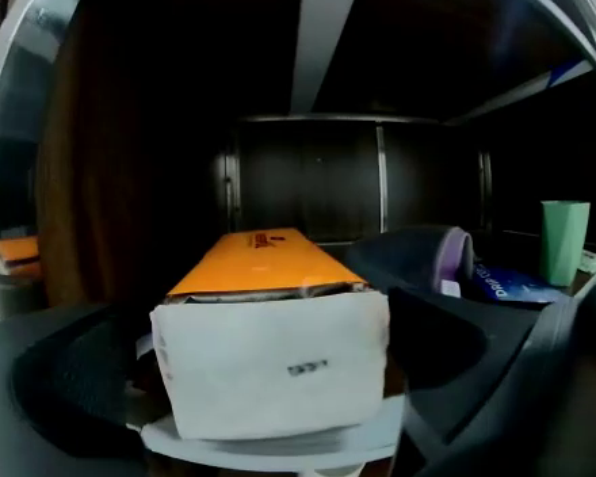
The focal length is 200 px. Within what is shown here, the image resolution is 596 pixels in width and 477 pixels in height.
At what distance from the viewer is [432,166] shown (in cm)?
47.5

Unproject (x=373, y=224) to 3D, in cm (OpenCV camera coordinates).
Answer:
(18.1, -3.1, 48.7)

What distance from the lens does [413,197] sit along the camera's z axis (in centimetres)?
48.4

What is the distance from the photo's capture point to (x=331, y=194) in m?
0.46

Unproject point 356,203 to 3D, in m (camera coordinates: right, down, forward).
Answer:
(0.139, -0.078, 0.473)

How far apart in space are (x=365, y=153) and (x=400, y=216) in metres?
0.18

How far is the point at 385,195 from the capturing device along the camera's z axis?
475 millimetres

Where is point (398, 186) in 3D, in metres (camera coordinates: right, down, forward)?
(0.251, -0.120, 0.474)

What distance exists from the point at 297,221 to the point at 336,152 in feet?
0.61

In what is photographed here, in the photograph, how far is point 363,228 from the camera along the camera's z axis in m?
0.49

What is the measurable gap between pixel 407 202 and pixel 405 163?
0.10 meters

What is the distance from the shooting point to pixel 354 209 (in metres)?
0.47

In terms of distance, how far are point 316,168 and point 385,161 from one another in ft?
0.57

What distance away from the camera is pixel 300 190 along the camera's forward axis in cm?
45.1

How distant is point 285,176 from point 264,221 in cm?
11.1

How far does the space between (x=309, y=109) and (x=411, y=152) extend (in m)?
0.28

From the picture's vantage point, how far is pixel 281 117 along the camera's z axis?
0.41m

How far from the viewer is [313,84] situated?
11.05 inches
